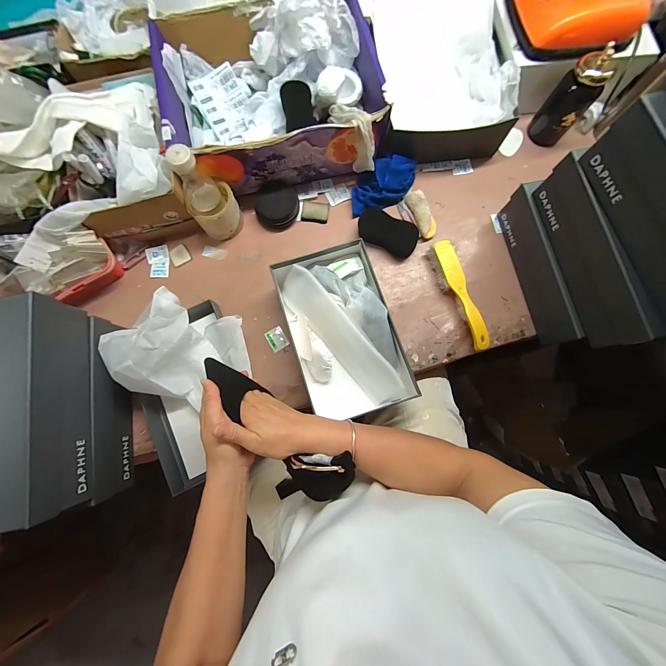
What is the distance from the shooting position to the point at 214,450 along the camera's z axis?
1.144 ft

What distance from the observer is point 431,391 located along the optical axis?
1.900ft

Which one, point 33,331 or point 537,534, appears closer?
point 537,534

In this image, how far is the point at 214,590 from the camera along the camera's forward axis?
0.31 metres

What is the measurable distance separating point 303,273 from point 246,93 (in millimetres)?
457

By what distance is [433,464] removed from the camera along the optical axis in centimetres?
32.5

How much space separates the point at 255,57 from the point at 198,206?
0.33 meters

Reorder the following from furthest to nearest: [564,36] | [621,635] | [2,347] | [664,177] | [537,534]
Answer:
[564,36] → [2,347] → [664,177] → [537,534] → [621,635]

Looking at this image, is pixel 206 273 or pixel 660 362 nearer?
pixel 206 273

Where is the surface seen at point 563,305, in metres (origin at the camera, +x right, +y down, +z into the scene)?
(0.394, -0.047, 0.493)

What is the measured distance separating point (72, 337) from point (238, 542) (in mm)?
394

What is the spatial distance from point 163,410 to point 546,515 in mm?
582

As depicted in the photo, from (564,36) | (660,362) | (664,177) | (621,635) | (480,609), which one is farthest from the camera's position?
(660,362)

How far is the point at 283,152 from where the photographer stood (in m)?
0.54

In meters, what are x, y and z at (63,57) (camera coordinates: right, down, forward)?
(-0.531, -0.544, 0.568)

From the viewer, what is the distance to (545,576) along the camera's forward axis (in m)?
0.18

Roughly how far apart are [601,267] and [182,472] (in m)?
0.76

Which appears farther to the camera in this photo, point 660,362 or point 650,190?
point 660,362

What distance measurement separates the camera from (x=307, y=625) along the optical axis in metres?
0.21

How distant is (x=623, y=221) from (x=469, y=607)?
0.50 m

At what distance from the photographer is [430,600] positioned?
0.20m

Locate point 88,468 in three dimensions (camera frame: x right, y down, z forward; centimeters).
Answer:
(-36.8, 20.4, 43.3)

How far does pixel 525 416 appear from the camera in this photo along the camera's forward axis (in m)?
0.90
